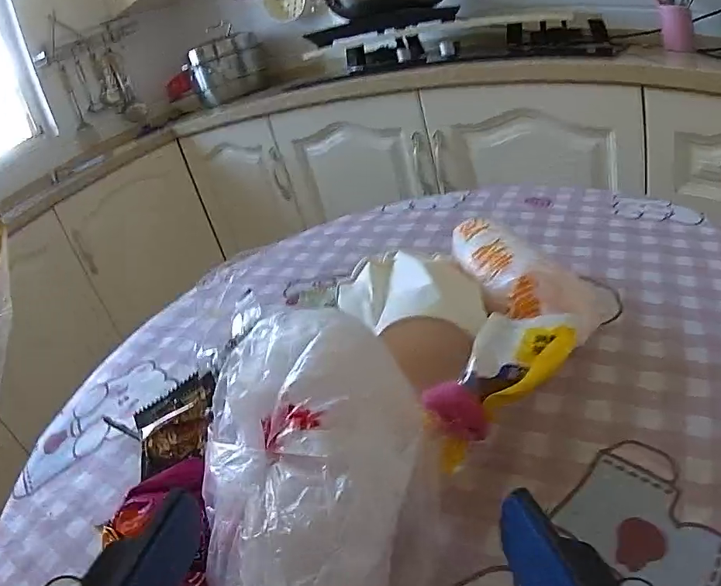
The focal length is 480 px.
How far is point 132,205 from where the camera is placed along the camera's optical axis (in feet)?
4.040

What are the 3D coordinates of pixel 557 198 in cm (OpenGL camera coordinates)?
(16.9, 8.6, -38.6)

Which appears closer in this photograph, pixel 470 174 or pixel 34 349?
pixel 470 174

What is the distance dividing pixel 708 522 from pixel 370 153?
950mm

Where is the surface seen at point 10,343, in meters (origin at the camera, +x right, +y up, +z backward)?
(-0.880, -0.092, -0.971)

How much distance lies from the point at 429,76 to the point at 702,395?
0.772 m

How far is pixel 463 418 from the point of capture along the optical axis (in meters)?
0.161

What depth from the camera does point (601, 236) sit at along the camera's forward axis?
31.9 centimetres

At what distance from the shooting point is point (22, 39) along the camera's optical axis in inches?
50.33

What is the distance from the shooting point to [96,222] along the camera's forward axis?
45.16 inches

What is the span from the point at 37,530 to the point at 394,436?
22.4 centimetres

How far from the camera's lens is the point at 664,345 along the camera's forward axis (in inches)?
8.37

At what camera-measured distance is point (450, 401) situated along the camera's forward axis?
0.161 metres

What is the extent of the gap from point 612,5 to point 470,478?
4.208ft

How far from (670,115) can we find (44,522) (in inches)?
34.39

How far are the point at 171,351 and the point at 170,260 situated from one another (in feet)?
3.696

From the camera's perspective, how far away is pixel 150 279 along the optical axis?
1.308 m

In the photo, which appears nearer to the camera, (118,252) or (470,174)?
(470,174)

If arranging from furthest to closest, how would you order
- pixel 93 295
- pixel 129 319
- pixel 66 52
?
1. pixel 66 52
2. pixel 129 319
3. pixel 93 295

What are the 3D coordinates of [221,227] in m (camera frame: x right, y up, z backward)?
(-0.426, 0.211, -1.438)

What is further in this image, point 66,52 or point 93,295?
point 66,52

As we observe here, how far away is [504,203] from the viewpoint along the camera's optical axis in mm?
395

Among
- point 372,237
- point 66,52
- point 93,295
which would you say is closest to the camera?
point 372,237
